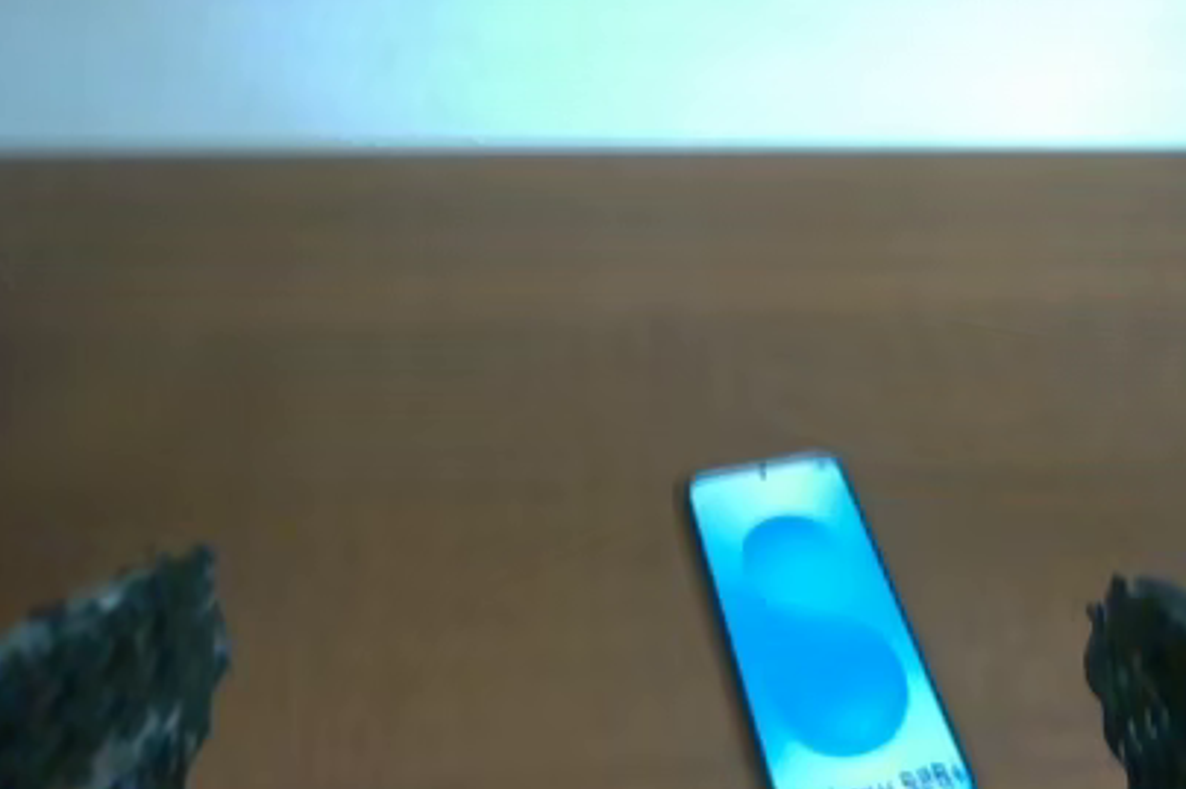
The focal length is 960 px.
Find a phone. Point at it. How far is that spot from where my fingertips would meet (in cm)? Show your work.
Where the fingertips would meet: pixel (664, 620), depth ≈ 9.5 cm
Phone: pixel (858, 740), depth ≈ 35.6 cm
Forward = object depth - fingertip depth = 35.6 - 9.5 = 26.1 cm
Right of the fingertips ≈ 7.0 cm
Down from the fingertips ≈ 13.8 cm
Distance = sqrt(forward^2 + right^2 + down^2) = sqrt(26.1^2 + 7.0^2 + 13.8^2) = 30.3 cm
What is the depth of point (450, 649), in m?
0.380
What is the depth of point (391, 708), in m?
0.363
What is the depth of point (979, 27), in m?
0.583
